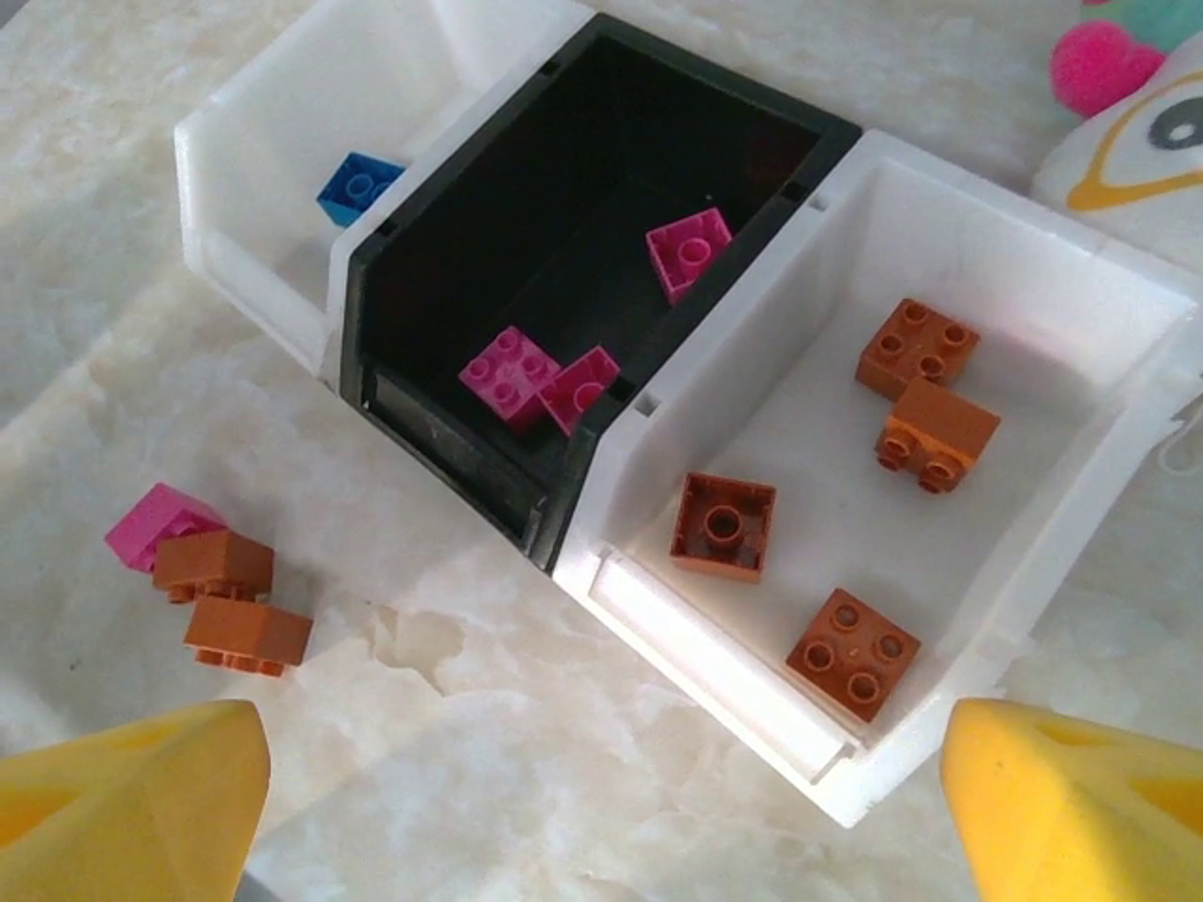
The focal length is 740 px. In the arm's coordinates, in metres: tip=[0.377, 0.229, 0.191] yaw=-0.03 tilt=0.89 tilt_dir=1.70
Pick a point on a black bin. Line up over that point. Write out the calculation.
Black bin: at (566, 209)
Going straight down, the gripper lands at: (706, 773)
Error right in the image ≈ -0.045 m
Error up in the image ≈ 0.230 m
Image right, in the arm's axes = (cos(yaw), sin(yaw)) = (cos(-0.03), sin(-0.03)) = (1.000, -0.030)
Image up, in the arm's axes = (-sin(yaw), cos(yaw)) = (0.030, 1.000)
Move = error right * image right + error up * image up = -0.045 * (1.000, -0.030) + 0.230 * (0.030, 1.000) = (-0.038, 0.231) m
Goal = tip + move = (0.377, 0.229) + (-0.038, 0.231) = (0.339, 0.460) m
Length of the move = sqrt((-0.038)^2 + 0.231^2) = 0.234 m
Already lined up (within 0.02 m)? 0.234 >= 0.02, so no
